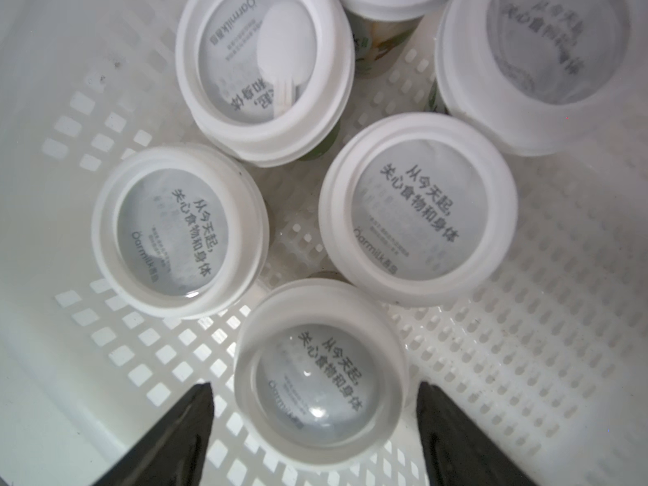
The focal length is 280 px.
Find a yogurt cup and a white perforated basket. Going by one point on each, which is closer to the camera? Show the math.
Yogurt cup: at (179, 226), depth ≈ 11.9 cm
White perforated basket: at (563, 354), depth ≈ 17.2 cm
Depths: 11.9 < 17.2
Answer: yogurt cup
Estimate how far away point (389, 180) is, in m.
0.106
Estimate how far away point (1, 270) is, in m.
0.100
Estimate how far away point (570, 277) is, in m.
0.170
